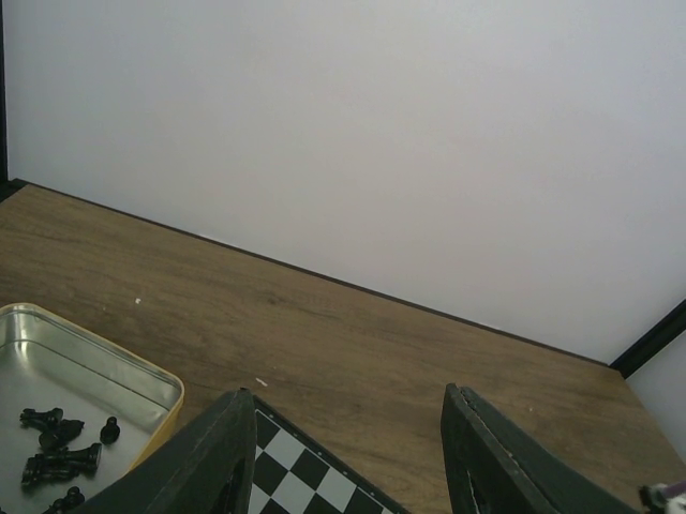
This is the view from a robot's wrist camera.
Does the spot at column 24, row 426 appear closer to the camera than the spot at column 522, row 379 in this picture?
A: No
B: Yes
B: Yes
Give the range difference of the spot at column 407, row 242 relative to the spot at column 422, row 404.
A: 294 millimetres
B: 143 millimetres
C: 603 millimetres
B: 143 millimetres
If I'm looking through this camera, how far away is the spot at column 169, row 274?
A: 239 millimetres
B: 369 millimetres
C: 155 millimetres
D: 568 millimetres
D: 568 millimetres
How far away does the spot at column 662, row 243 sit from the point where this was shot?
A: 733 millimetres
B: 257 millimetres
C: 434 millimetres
A: 733 millimetres
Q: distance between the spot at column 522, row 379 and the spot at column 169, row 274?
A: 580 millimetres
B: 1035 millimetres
A: 580 millimetres
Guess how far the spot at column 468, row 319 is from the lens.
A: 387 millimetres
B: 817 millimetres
B: 817 millimetres
